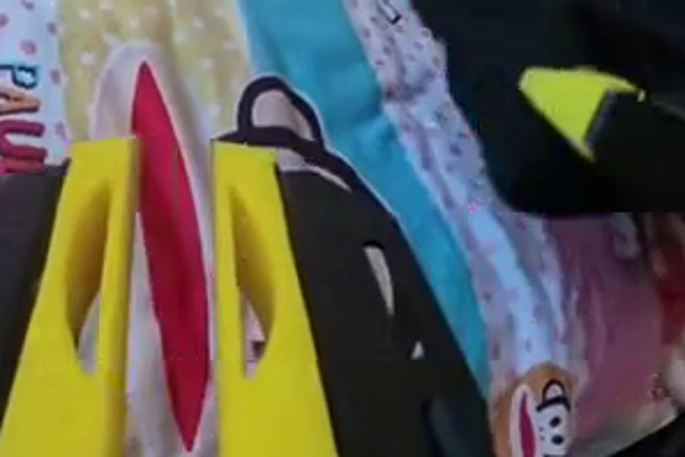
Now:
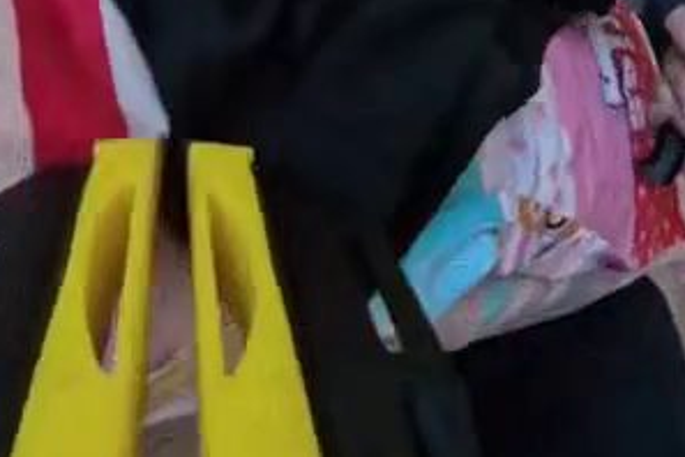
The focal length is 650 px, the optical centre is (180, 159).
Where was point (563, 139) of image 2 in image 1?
[570, 285]
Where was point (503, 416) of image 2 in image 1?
out of view
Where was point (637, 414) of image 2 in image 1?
out of view
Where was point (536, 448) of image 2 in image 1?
out of view
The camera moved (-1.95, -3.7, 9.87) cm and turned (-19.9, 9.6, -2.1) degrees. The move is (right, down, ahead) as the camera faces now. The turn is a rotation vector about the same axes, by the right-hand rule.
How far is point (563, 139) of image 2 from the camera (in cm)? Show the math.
In image 1: (570, 285)
Lens distortion: too large to triangulate
Estimated depth ≈ 30.4 cm
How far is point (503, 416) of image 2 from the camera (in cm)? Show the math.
In image 1: out of view, so can't triangulate
Estimated depth ≈ 40.8 cm
